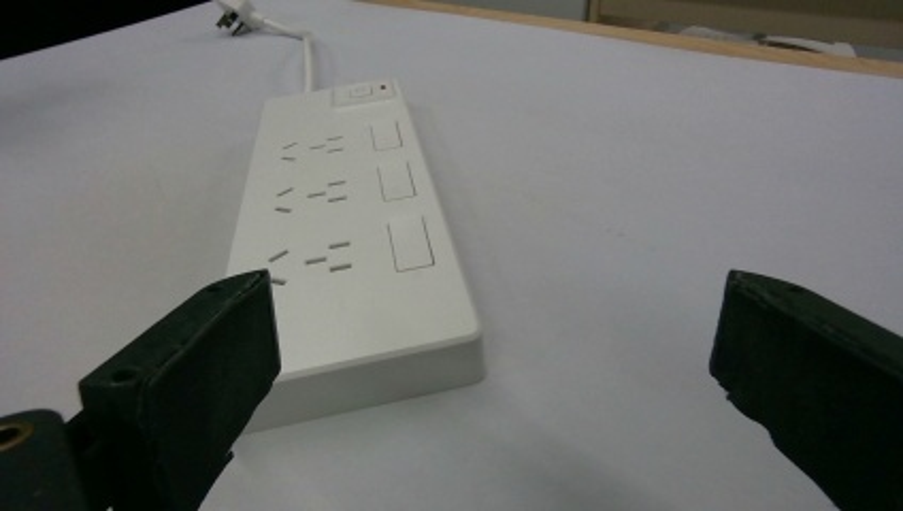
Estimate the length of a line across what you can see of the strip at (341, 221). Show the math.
True size: about 8.3 cm
Edge pixels: (233, 245), (439, 200)
Apparent size = sqrt((439 - 233)^2 + (245 - 200)^2) = 211 px
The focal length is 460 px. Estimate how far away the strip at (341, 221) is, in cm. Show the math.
Distance = focal length * true size / apparent size = 460 * 8.3 / 211 = 18.1 cm
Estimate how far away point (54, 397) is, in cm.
16.2
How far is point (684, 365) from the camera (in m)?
0.15
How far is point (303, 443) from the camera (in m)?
0.14
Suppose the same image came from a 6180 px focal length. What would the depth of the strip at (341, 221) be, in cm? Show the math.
Distance = focal length * true size / apparent size = 6180 * 8.3 / 211 = 243.1 cm
